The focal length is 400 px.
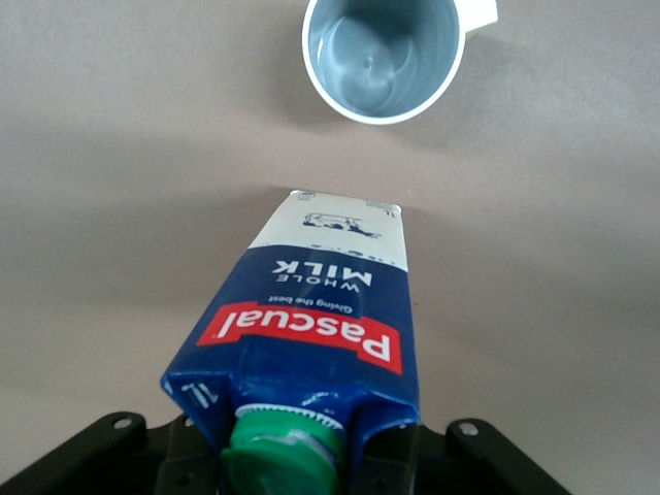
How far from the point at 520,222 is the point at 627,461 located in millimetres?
290

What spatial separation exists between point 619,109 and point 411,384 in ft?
1.028

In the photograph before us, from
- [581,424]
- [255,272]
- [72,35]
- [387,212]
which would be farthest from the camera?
[581,424]

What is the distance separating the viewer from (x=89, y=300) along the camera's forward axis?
35.3 centimetres

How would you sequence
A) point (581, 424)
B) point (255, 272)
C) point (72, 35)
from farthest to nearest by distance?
point (581, 424) > point (72, 35) > point (255, 272)

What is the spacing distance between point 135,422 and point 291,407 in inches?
1.97

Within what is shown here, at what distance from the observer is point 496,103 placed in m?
0.298

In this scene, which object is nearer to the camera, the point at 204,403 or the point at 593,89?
the point at 204,403

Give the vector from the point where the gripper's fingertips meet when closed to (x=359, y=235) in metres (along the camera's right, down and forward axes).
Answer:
(0.021, -0.069, 0.002)

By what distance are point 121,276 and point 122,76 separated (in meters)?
0.163

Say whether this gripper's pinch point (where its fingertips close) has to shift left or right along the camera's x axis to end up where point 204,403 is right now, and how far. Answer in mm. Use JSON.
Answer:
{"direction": "left", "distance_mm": 21}

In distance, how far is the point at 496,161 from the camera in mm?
312

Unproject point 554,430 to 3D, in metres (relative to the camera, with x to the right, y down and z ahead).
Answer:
(0.220, 0.178, 0.394)

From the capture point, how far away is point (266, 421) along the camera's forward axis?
9.5 centimetres

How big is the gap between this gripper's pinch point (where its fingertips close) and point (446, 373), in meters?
0.246

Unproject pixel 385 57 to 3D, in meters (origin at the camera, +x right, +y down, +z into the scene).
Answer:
(0.037, -0.141, 0.287)

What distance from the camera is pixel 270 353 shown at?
0.099 meters

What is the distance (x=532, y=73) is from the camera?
29.1 cm

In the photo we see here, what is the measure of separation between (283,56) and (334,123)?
0.197 ft

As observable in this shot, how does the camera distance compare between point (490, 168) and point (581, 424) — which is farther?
point (581, 424)

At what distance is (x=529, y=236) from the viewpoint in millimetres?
331

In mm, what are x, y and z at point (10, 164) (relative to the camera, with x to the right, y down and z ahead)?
(-257, -70, 316)

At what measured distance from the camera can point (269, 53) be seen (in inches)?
11.37

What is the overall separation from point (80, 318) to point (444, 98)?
363 mm

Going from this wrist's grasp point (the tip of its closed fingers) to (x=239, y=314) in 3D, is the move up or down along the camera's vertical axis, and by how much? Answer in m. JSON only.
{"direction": "up", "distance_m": 0.045}

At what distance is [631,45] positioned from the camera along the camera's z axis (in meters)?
0.285

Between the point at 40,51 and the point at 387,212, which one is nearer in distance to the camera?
the point at 387,212
